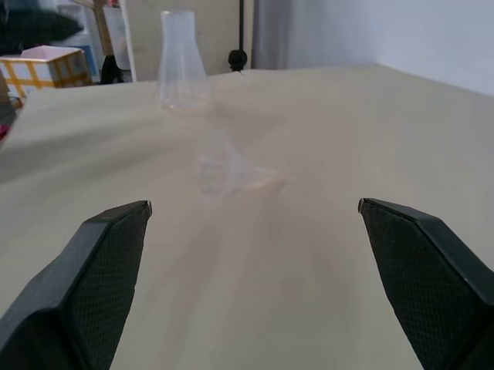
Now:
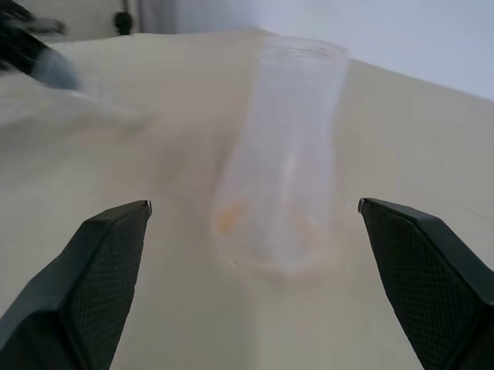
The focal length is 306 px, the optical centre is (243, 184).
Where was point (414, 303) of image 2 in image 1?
on the gripper
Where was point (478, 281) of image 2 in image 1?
on the gripper
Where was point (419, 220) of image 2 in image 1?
on the gripper
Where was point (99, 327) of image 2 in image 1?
on the gripper
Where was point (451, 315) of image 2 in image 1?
on the gripper
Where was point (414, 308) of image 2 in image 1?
on the gripper
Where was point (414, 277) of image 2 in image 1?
on the gripper
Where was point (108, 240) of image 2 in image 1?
on the gripper
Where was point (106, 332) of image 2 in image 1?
on the gripper
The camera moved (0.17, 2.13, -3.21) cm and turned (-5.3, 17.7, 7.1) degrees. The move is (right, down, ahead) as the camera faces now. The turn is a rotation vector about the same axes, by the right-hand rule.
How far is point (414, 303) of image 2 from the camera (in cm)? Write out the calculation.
Match in image 1: it moves with the camera, so can't triangulate
Depth by eye ≈ 7.1 cm
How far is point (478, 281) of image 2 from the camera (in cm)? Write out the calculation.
Match in image 1: it moves with the camera, so can't triangulate
Depth by eye ≈ 5.8 cm
